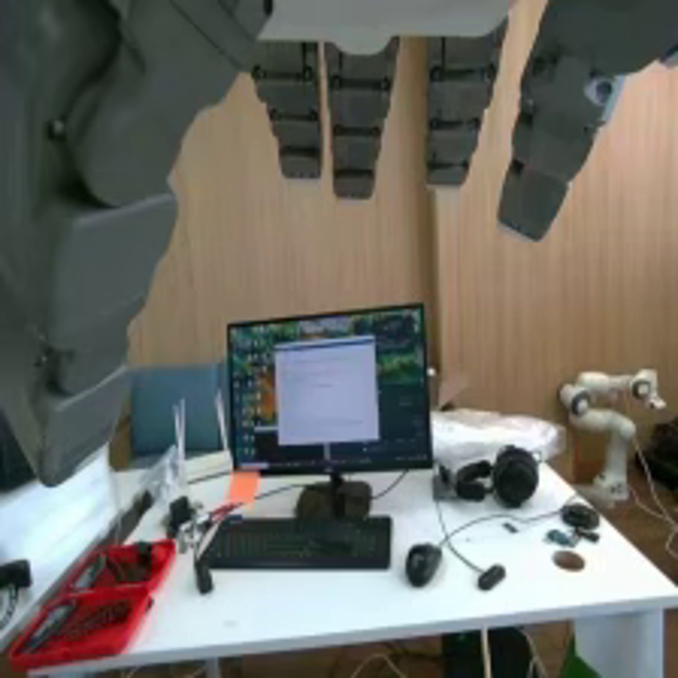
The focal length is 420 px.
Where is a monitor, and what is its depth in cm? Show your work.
Location: (334, 394)
Edge pixels: (231, 397), (425, 387)
Size in pixels = √((425 - 231)² + (397 - 387)²) = 194 px
True size ≈ 52.6 cm
Distance = focal length × true size / size in pixels = 420 × 52.6 / 194 = 113.9 cm
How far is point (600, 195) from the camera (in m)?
2.653
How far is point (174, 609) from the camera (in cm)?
83.4
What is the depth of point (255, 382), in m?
1.142
